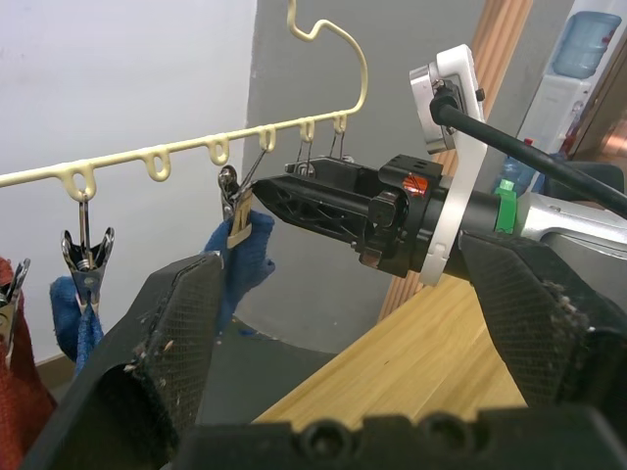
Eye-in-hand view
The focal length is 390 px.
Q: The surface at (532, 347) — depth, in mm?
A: 73
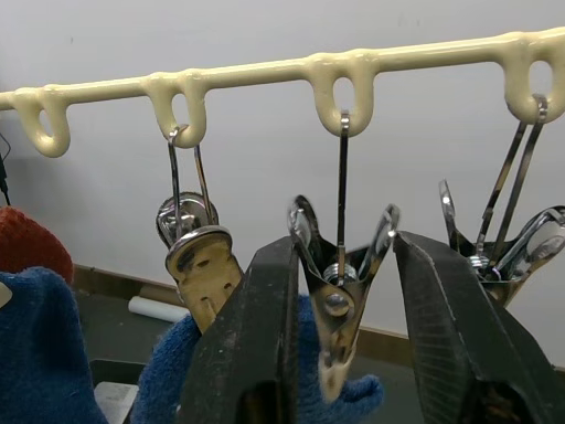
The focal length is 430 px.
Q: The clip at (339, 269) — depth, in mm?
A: 111
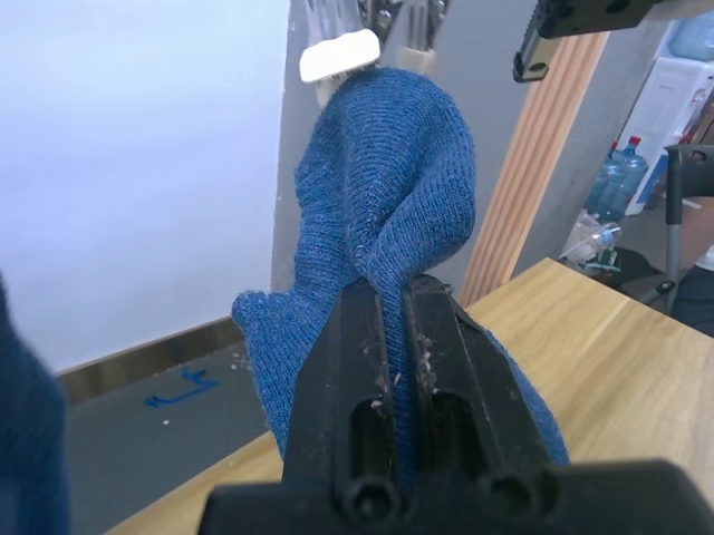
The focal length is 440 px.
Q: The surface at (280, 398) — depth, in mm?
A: 101
